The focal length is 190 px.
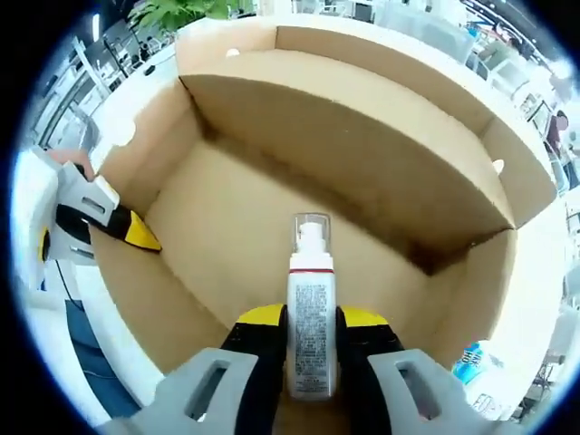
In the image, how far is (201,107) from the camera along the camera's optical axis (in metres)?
0.164

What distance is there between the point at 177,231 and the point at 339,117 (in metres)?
0.173

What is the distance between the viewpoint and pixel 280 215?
15.8cm

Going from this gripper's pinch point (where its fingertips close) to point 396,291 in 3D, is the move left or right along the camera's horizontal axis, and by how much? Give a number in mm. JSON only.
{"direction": "right", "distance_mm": 64}

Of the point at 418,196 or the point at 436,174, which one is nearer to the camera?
the point at 436,174

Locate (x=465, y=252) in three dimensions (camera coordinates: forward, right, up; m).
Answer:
(0.096, 0.113, -0.021)

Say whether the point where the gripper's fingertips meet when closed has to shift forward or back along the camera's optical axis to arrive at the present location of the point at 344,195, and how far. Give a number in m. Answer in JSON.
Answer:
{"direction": "forward", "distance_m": 0.028}

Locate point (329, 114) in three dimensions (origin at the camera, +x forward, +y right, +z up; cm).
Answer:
(9.6, 1.6, 6.1)

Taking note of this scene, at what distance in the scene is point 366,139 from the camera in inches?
3.75

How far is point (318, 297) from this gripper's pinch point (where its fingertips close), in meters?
0.029

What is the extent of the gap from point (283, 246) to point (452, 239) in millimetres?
131

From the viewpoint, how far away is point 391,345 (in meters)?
0.064

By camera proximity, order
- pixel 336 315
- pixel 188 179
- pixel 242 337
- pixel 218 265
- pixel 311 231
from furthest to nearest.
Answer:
pixel 188 179 > pixel 218 265 > pixel 311 231 > pixel 336 315 > pixel 242 337

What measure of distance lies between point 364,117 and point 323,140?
3.8 cm

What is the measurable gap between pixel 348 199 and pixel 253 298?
112 mm

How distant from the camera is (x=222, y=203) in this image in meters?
0.166

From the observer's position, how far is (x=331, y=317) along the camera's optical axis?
0.096m

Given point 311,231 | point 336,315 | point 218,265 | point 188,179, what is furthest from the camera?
point 188,179

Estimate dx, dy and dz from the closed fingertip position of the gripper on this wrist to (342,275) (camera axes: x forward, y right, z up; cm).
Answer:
(1.2, 1.9, 1.4)

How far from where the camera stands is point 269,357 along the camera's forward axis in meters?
0.062

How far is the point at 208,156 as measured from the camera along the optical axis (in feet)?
0.606

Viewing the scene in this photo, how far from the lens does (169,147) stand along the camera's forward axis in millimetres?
166

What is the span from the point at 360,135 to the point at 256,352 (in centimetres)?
11.9

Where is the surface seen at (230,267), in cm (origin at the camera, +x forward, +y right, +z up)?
(14.8, -5.9, -3.8)

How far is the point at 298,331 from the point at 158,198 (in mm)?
204

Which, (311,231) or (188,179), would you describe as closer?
(311,231)

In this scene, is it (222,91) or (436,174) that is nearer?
(436,174)
